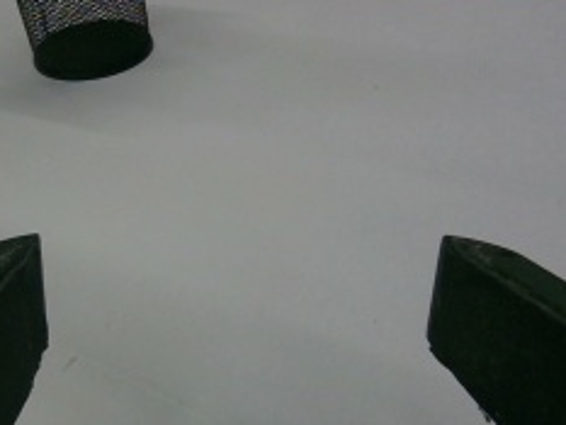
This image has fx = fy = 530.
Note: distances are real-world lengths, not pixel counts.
> From the spot at pixel (137,404), how far is the spot at pixel (214,292)?
5.3 cm
> From the spot at pixel (195,47), how far is the spot at pixel (129,355)?
24.3 cm
> From the spot at pixel (253,57), how far is the spot at pixel (270,42)?
2.3 cm
> What distance is the spot at pixel (195,47) from the camera at?
35.8 cm
> Is the spot at pixel (270,42) nearer to the point the photo was taken from than the spot at pixel (214,292)? (Y/N)
N
